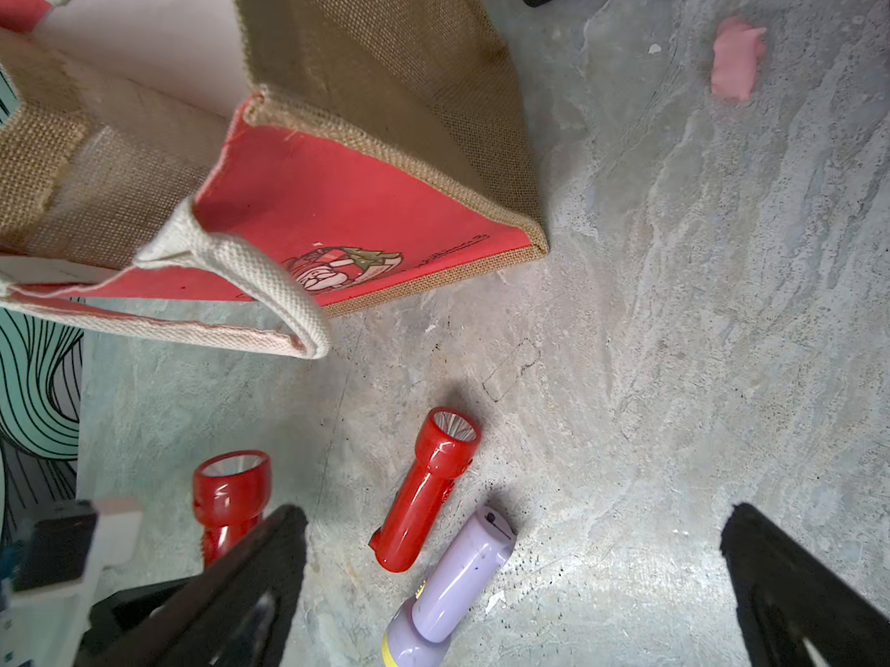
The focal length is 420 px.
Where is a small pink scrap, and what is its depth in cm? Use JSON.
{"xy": [739, 47], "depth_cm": 26.9}
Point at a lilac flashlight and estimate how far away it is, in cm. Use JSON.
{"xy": [426, 620], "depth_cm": 29.9}
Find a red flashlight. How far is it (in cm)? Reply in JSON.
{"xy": [451, 435], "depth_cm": 30.6}
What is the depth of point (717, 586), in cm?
26.6
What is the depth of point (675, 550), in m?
0.277
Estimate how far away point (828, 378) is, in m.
0.256
